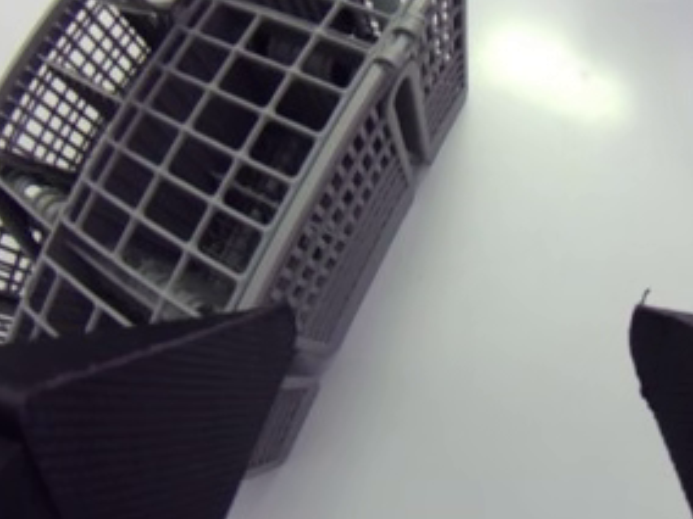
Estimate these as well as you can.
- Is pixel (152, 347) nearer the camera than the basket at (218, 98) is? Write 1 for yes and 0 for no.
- 1
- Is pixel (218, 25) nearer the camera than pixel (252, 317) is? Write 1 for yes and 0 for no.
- 0
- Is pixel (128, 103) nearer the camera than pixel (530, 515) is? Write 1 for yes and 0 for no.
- 1
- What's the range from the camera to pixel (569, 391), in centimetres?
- roughly 22.8 cm
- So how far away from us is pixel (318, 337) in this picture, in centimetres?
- roughly 21.9 cm
